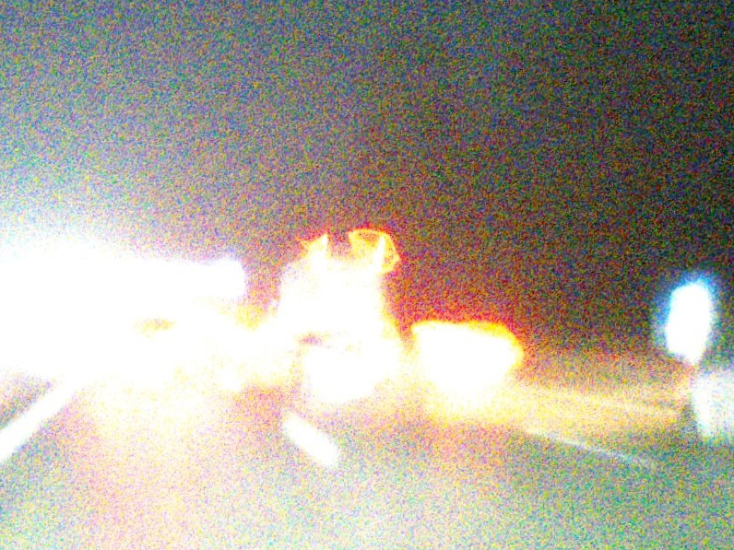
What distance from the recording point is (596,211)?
137 feet

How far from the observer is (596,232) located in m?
41.9

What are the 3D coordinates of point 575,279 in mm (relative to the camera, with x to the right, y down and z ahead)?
(5665, 135, 41851)

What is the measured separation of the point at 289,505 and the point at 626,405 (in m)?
30.1

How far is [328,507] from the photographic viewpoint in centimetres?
1245

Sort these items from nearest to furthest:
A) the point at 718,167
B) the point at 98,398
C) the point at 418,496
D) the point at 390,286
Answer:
the point at 418,496
the point at 98,398
the point at 718,167
the point at 390,286

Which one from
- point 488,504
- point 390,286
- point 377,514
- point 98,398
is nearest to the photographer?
point 377,514

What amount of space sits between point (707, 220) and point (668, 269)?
1598 mm

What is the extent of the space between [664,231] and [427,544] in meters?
32.2

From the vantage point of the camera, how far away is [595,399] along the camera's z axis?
4167cm

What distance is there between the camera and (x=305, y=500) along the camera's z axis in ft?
40.8

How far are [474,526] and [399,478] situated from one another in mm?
3730

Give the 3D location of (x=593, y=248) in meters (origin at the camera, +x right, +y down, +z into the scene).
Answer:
(6.11, -0.69, 41.77)

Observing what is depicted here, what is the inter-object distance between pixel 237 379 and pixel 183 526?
1799 cm

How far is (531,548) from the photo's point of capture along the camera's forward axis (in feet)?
33.9

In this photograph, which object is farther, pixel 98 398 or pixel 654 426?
pixel 654 426

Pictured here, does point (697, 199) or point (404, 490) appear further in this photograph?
point (697, 199)

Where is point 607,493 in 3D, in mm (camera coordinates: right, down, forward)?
(2148, 1884, 13746)

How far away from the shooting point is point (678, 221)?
136 ft

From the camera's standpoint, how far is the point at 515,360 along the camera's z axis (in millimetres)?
36004

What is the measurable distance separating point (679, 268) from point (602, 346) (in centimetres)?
282

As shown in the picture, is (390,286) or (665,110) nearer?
(665,110)

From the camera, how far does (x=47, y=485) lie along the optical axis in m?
13.4
